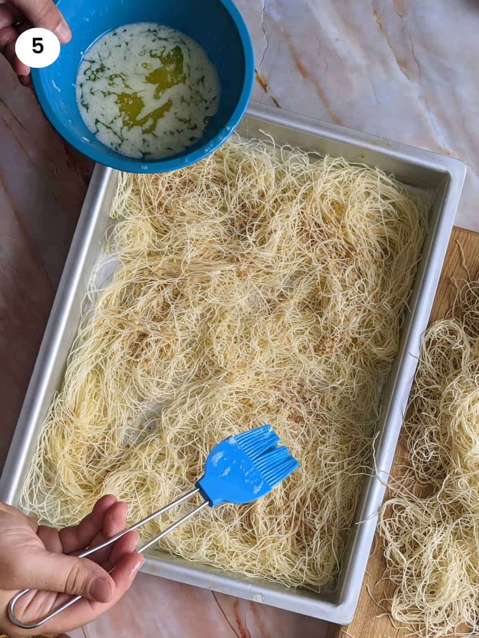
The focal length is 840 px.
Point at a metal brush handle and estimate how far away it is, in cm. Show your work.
Position in the image: (106, 545)
Edge pixels: (12, 621), (198, 491)
Apparent span = √((198 - 12)² + (621 - 491)²) = 227 px
Physical span ≈ 13.7 cm
Depth = focal length × physical span / apparent span = 840 × 13.7 / 227 = 50.7 cm
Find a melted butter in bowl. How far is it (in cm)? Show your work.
Position in the image: (147, 90)
Edge pixels: (77, 75), (216, 108)
Apparent span = √((216 - 77)² + (108 - 75)²) = 143 px
Physical span ≈ 10.1 cm
Depth = focal length × physical span / apparent span = 840 × 10.1 / 143 = 59.3 cm
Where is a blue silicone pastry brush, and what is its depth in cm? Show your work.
Position in the image: (215, 487)
Edge pixels: (11, 619), (282, 446)
Apparent span = √((282 - 11)² + (619 - 446)²) = 322 px
Physical span ≈ 22.9 cm
Depth = focal length × physical span / apparent span = 840 × 22.9 / 322 = 59.7 cm
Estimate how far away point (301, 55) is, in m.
0.712
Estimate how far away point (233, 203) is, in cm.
67.1
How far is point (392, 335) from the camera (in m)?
0.656
